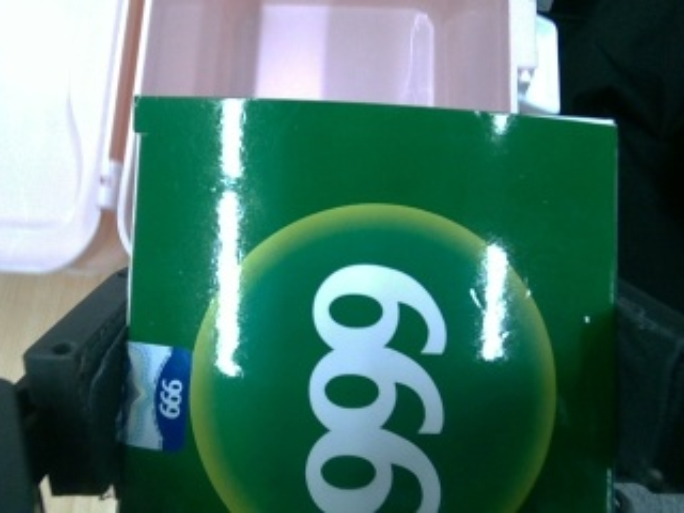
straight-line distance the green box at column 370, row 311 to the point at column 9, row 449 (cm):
5.0
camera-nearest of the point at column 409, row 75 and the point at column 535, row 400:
point at column 535, row 400
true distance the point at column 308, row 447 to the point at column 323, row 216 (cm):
3.6
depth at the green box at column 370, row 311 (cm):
7.3
